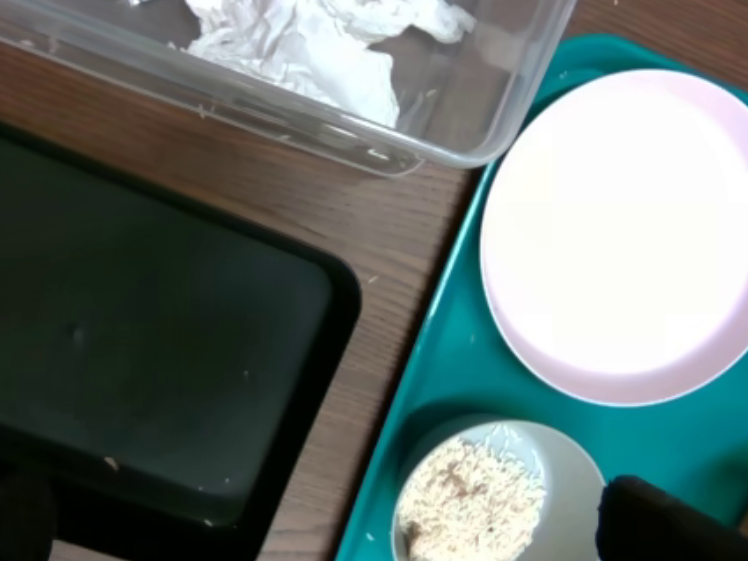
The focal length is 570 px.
Input: aim check on the crumpled napkin seen at column 310, row 39, tolerance 2 inches
Write 1 for yes and 0 for no.
Output: 0
Input: find the forward offset of the crumpled napkin seen at column 310, row 39 from the fingertips along the tool axis
Output: 8.8 inches
